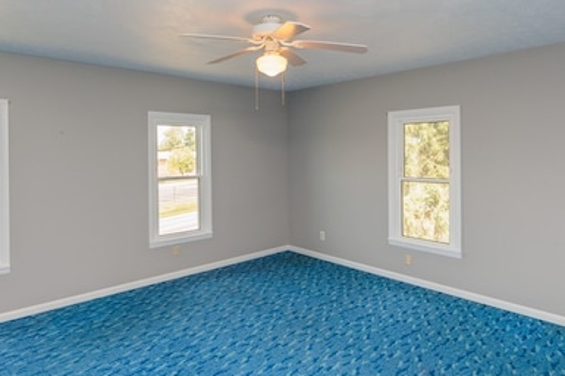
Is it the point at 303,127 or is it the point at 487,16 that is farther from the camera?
the point at 303,127

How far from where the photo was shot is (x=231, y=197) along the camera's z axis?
587 cm

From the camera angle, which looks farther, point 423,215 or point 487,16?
point 423,215

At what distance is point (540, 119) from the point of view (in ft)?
13.1

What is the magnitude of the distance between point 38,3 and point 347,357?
10.8 ft

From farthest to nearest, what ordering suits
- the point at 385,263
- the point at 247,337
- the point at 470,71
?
1. the point at 385,263
2. the point at 470,71
3. the point at 247,337

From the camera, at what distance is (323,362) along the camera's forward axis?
330 cm

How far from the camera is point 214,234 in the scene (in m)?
5.72

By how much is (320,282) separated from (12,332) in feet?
10.3

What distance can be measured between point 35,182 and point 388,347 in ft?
11.8

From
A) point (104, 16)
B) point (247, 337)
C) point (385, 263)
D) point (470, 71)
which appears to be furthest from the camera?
point (385, 263)

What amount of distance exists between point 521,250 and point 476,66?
1.87 metres

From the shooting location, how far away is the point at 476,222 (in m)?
4.53

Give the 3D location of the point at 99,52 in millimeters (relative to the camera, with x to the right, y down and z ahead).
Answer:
(-1721, -1275, 3896)

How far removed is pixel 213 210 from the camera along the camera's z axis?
18.6 ft

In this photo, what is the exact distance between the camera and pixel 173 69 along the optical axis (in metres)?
4.72

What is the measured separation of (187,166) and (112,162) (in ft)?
3.35

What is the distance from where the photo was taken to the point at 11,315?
4.06 metres

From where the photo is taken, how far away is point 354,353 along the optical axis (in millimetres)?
3447

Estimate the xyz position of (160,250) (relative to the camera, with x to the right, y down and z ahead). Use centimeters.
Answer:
(-147, 74, 518)

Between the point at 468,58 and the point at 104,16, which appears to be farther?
the point at 468,58

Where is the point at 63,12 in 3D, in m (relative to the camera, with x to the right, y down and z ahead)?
(-1.48, -1.19, 2.79)

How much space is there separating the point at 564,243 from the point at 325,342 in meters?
2.34
